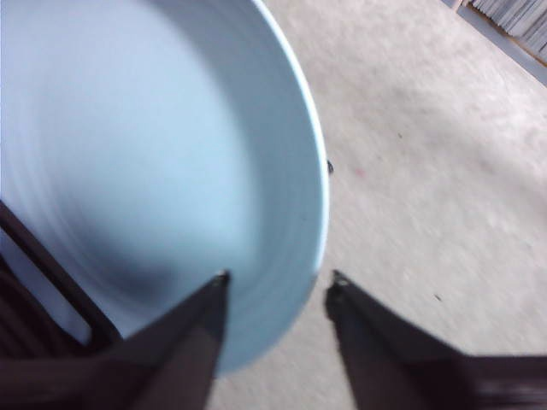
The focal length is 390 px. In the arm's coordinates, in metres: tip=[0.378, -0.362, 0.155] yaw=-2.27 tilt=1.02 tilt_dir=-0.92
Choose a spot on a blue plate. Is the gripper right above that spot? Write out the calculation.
Blue plate: pixel (155, 154)
Going straight down, the gripper lands at: (262, 305)
Offset right in the picture ≈ -0.051 m
Offset up in the picture ≈ 0.064 m
Picture right, in the arm's axes = (cos(yaw), sin(yaw)) = (cos(-2.27), sin(-2.27)) = (-0.644, -0.765)
Picture up, in the arm's axes = (-sin(yaw), cos(yaw)) = (0.765, -0.644)
Move = offset right * picture right + offset up * picture up = -0.051 * (-0.644, -0.765) + 0.064 * (0.765, -0.644) = (0.082, -0.002) m
Goal = tip + move = (0.378, -0.362) + (0.082, -0.002) = (0.460, -0.364) m
Distance to move = sqrt(0.082^2 + (-0.002)^2) = 0.082 m
Lined up (within 0.02 m)? 0.082 >= 0.02, so no
